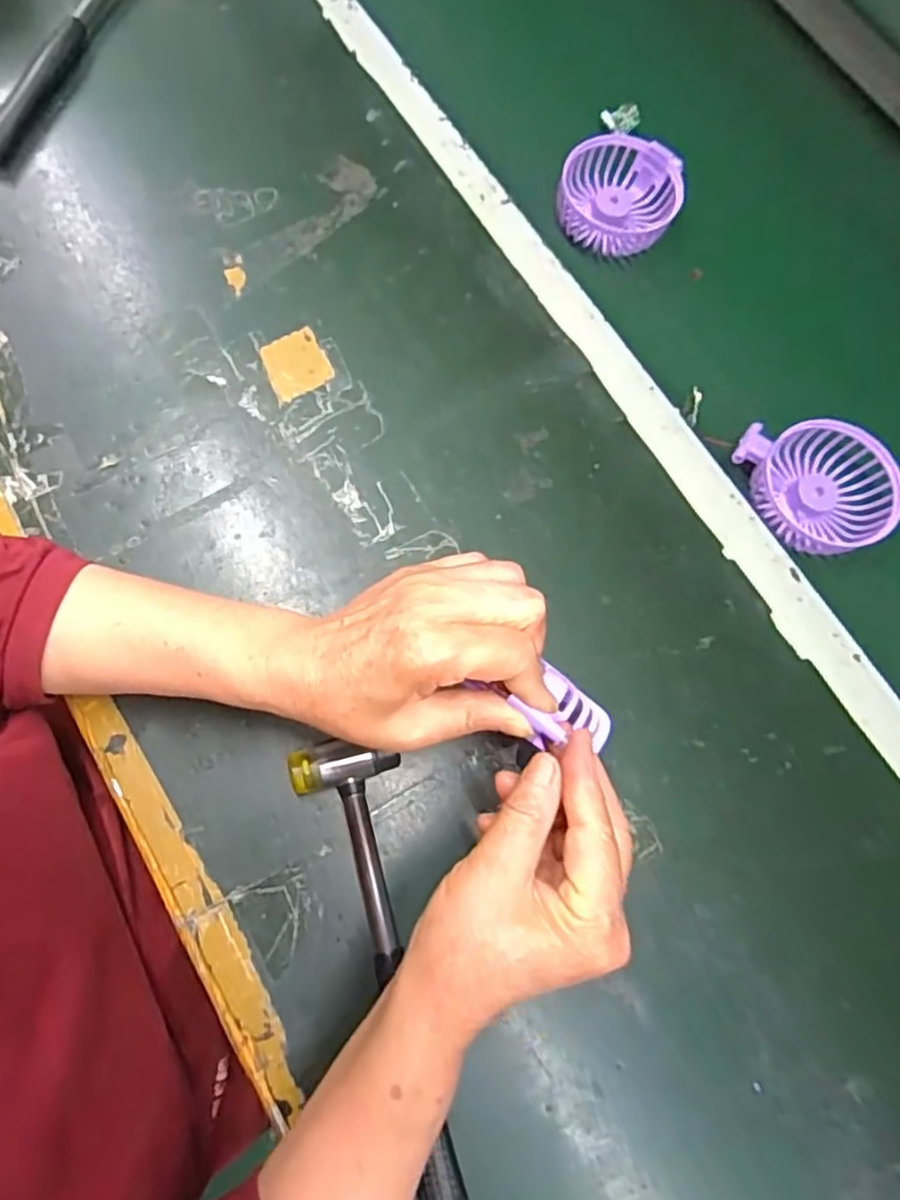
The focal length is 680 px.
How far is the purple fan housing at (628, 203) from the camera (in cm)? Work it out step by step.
Opposite edges: (555, 197), (685, 196)
Physical size ~ 10.0 cm
Size in the image = sqrt((685 - 555)**2 + (197 - 196)**2) = 130 px
Distance from the camera = focal length * physical size / size in the image = 680 * 10.0 / 130 = 52.3 cm
